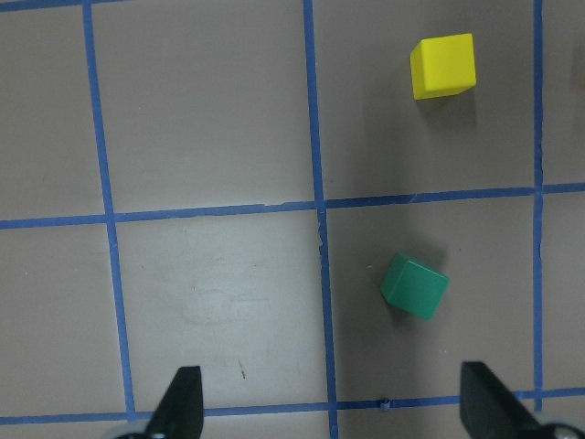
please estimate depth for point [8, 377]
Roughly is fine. 503 millimetres
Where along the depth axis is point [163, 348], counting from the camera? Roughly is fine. 496 millimetres
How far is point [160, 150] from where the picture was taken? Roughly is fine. 472 millimetres
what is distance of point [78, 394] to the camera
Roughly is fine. 504 millimetres
